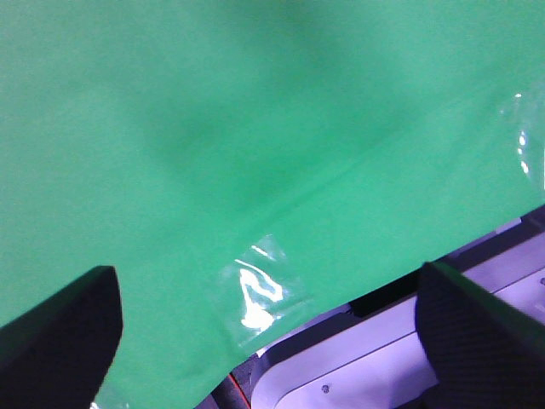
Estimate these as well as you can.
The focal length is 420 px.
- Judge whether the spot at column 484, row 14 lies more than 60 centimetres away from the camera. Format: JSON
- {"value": false}
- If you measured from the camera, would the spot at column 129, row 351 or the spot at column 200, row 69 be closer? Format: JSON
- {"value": "spot at column 200, row 69"}
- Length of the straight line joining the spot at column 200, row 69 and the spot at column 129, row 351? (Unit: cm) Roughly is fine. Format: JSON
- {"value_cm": 21}
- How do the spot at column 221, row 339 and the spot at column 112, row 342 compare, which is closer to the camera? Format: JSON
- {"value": "spot at column 112, row 342"}
